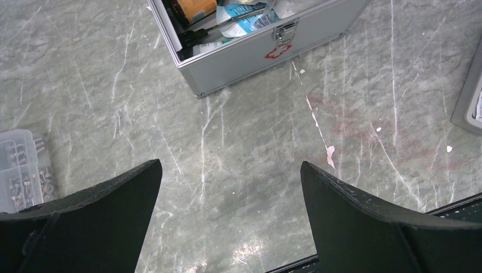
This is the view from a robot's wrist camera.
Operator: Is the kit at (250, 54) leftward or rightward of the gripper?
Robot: Right
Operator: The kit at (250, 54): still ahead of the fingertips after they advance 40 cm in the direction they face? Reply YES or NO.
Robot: NO
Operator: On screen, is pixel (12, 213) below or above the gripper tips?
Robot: Below
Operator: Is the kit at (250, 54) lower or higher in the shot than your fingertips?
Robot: Higher
